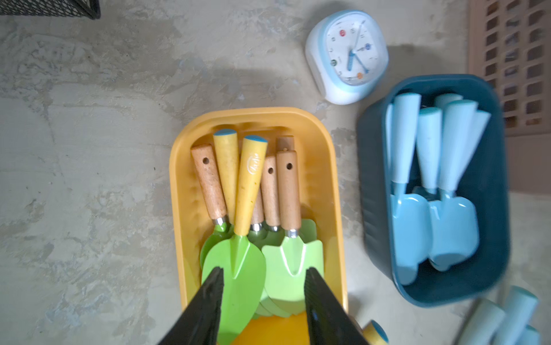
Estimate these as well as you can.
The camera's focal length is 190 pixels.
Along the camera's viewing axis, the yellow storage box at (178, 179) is 182 mm out.
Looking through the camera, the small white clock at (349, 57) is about 230 mm away.
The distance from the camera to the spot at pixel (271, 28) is 245 mm.
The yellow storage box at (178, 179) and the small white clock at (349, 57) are 229 mm apart.
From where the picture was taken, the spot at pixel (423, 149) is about 242 mm away.
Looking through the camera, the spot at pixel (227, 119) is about 189 mm away.
